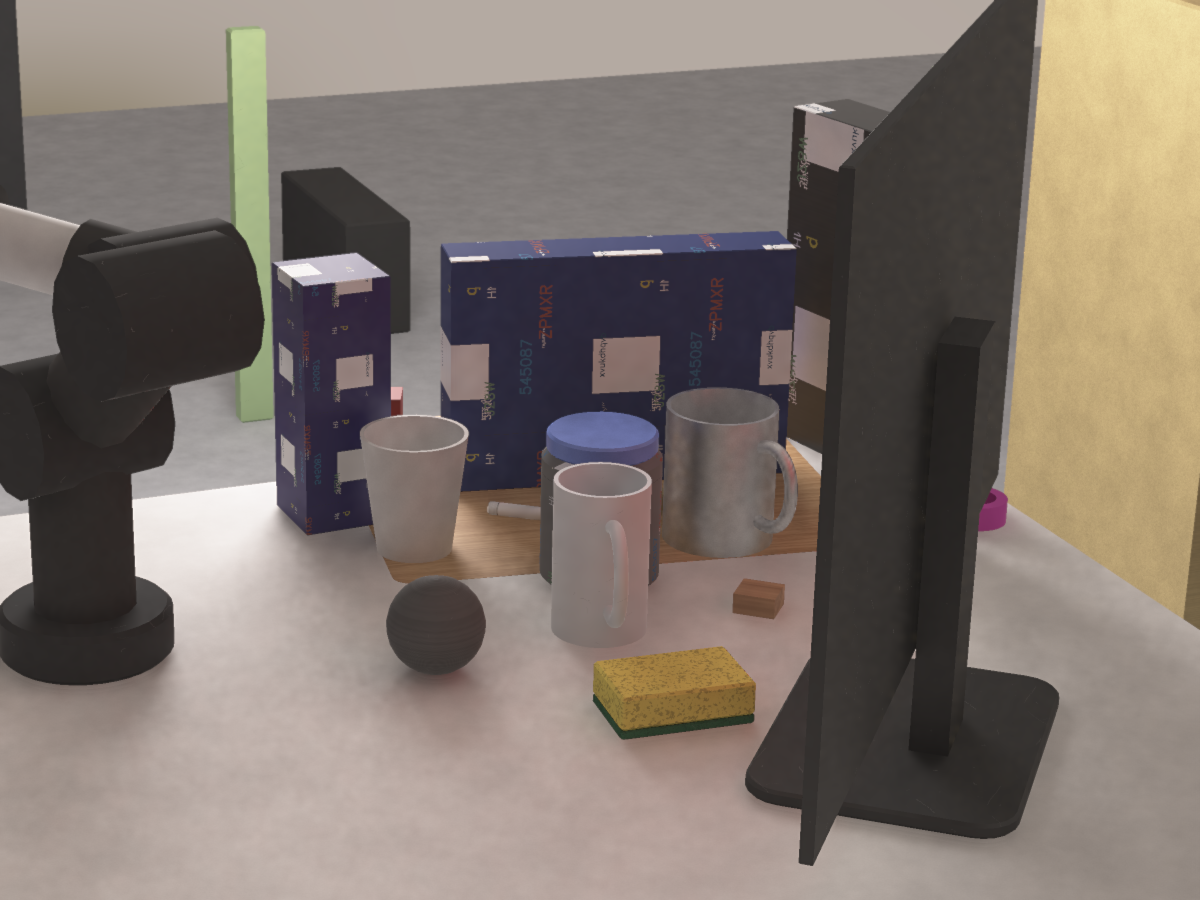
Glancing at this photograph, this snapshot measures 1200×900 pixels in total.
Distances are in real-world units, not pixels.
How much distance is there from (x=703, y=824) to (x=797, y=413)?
2.205 feet

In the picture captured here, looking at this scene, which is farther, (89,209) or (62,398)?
(89,209)

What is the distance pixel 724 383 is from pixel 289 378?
355 millimetres

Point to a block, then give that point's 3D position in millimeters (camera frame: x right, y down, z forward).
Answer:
[758, 598], at (112, 105, 1834)

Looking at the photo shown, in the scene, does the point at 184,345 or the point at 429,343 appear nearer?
the point at 184,345

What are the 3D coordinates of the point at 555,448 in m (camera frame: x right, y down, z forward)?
(-0.032, -0.001, 1.837)

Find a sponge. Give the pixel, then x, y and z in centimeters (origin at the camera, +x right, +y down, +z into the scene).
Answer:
(673, 692), at (4.7, 15.5, 165.5)

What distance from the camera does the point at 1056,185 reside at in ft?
10.802

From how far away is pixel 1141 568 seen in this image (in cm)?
321.8

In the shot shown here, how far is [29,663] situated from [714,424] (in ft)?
1.722

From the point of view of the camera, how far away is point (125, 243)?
182.0 centimetres

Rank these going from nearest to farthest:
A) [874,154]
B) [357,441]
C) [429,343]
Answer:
[874,154], [357,441], [429,343]

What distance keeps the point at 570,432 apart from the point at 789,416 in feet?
1.228

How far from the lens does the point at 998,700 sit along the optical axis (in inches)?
66.89

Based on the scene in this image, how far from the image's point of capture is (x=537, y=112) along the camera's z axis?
6439 mm

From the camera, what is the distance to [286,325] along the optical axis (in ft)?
6.342

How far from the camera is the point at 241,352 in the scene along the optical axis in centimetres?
158.8

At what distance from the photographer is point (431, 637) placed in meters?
1.700

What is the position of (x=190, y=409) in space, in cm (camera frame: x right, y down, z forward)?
(-68.8, -6.8, 434.8)
